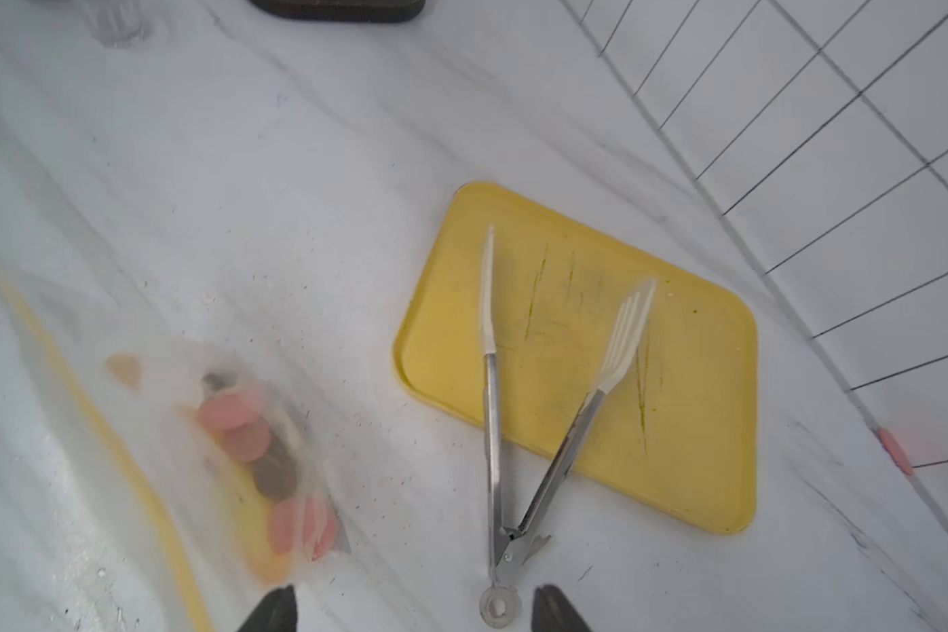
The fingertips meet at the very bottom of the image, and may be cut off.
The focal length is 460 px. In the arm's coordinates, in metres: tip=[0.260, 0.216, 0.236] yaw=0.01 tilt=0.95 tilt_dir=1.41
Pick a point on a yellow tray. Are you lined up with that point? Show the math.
Yellow tray: at (673, 434)
Spot straight below the gripper: (336, 603)
Offset right in the image ≈ 0.268 m
Offset up in the image ≈ 0.117 m
Image right, in the arm's axes = (cos(yaw), sin(yaw)) = (cos(0.01), sin(0.01)) = (1.000, 0.010)
Image up, in the arm's axes = (-sin(yaw), cos(yaw)) = (-0.010, 1.000)
Move = offset right × image right + offset up × image up = 0.268 × (1.000, 0.010) + 0.117 × (-0.010, 1.000) = (0.267, 0.120) m
Goal = tip + move = (0.260, 0.216) + (0.267, 0.120) = (0.527, 0.336) m
Distance to move = √(0.267² + 0.120²) = 0.293 m
Lined up (within 0.02 m)? 0.293 ≥ 0.02, so no
